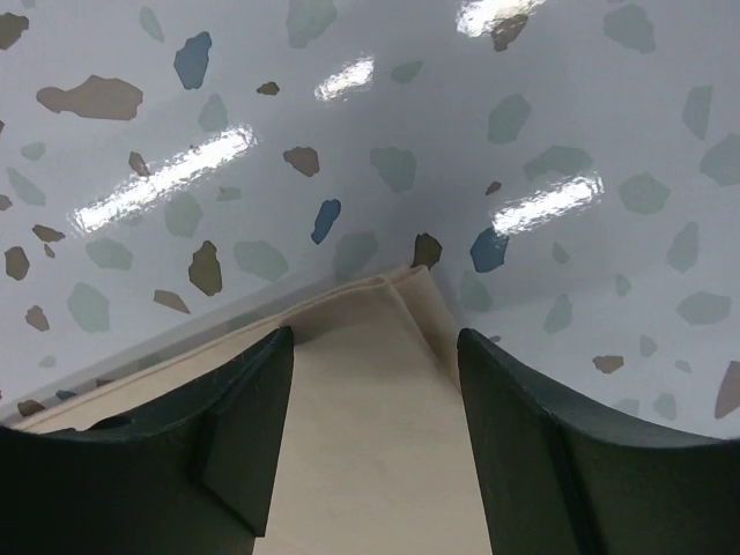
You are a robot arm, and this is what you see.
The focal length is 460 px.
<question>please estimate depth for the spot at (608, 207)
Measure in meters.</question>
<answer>0.139 m</answer>
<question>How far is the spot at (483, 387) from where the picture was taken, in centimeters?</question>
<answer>11.3 cm</answer>
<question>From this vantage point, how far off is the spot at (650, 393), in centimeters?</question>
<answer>17.1 cm</answer>
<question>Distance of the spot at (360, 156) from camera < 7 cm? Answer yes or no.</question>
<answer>no</answer>
